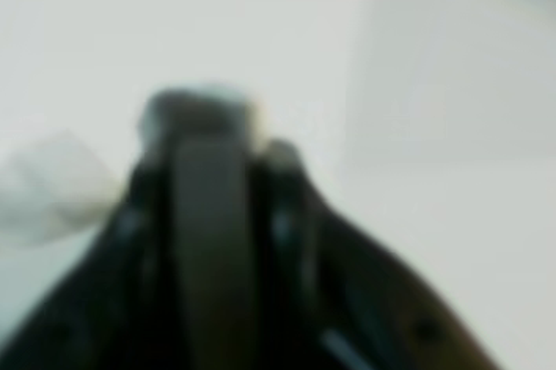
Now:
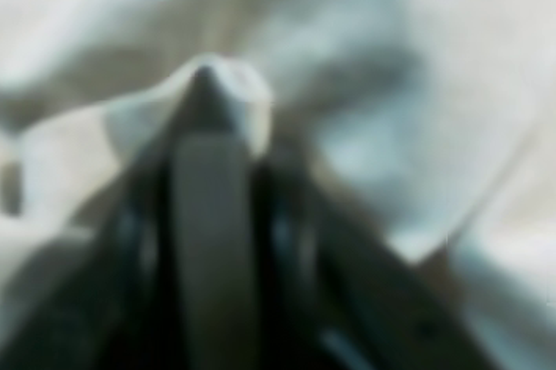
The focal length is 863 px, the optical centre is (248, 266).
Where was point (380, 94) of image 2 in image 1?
out of view
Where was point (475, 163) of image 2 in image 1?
out of view
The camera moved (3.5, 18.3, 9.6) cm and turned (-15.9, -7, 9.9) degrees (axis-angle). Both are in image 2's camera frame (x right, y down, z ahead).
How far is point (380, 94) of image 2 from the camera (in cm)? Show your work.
Same point in image 1: out of view, so can't triangulate
Depth by eye ≈ 12.2 cm
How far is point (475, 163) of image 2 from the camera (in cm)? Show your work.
Same point in image 1: out of view, so can't triangulate
Depth by eye ≈ 11.8 cm
